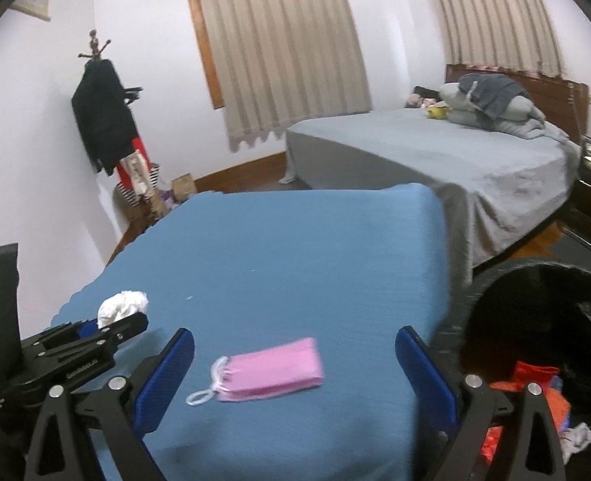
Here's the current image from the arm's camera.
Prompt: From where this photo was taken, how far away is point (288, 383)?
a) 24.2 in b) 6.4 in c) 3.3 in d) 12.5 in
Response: b

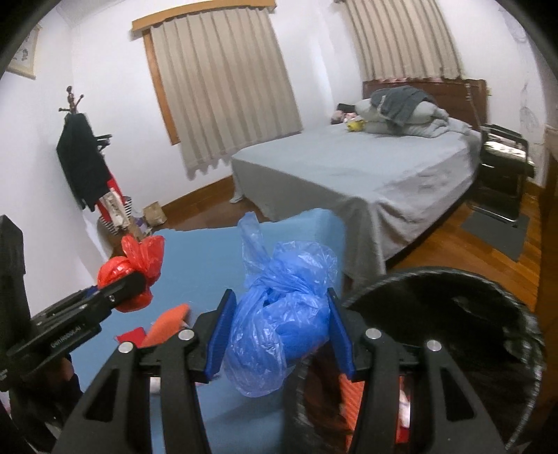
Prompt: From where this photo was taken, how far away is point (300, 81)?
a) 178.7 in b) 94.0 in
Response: b

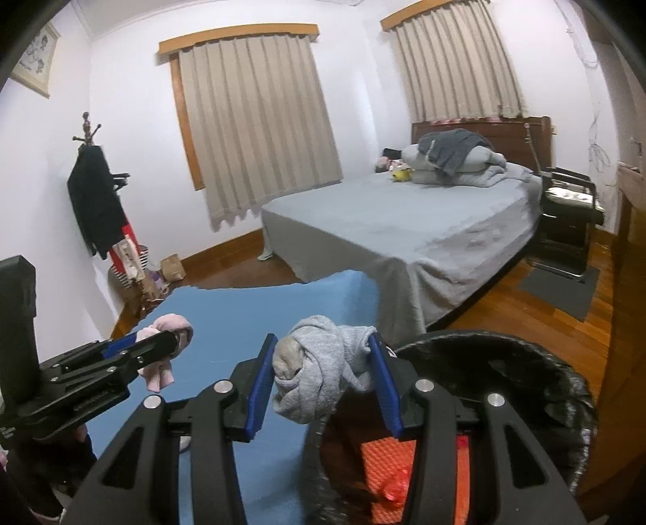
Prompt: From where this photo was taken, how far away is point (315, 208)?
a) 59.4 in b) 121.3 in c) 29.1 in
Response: a

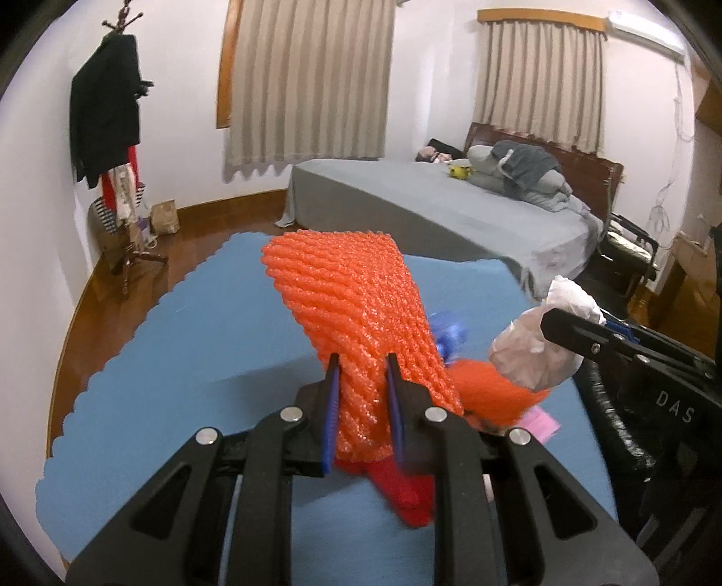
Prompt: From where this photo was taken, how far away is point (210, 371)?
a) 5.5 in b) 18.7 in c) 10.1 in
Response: c

